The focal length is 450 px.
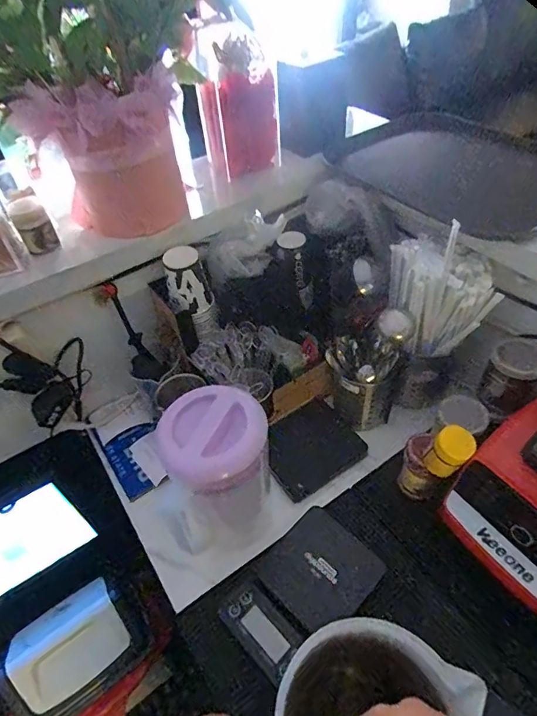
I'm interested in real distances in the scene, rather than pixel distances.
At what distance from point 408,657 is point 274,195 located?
64.3cm

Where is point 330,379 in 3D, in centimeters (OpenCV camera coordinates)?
(10.6, 3.7, 76.0)

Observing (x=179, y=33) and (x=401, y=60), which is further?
(x=401, y=60)

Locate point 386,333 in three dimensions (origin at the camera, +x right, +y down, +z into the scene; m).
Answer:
(0.168, -0.035, 0.635)

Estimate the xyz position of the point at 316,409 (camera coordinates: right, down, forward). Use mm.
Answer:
(84, 89, 770)

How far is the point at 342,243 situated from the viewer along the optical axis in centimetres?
75.8

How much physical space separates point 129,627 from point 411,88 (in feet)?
8.626

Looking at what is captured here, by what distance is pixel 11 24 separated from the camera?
0.461 metres

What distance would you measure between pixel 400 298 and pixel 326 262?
0.592ft

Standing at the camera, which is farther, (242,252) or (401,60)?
(401,60)

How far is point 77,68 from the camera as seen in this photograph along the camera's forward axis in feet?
1.711

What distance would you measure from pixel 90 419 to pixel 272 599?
43.3 centimetres

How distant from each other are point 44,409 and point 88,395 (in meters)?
0.105

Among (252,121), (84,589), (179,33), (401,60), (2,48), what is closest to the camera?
(2,48)

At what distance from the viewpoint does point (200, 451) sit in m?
0.481

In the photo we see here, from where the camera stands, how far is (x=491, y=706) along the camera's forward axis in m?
0.475

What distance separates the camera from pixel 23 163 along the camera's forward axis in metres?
0.630

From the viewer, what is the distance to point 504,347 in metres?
0.619

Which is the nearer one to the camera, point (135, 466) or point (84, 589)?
point (135, 466)

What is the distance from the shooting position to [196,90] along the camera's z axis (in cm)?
68.1

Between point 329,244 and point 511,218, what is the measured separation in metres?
0.362

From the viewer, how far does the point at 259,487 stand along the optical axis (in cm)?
67.8

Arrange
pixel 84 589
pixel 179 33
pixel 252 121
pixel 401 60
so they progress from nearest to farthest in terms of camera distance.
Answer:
pixel 179 33
pixel 252 121
pixel 84 589
pixel 401 60
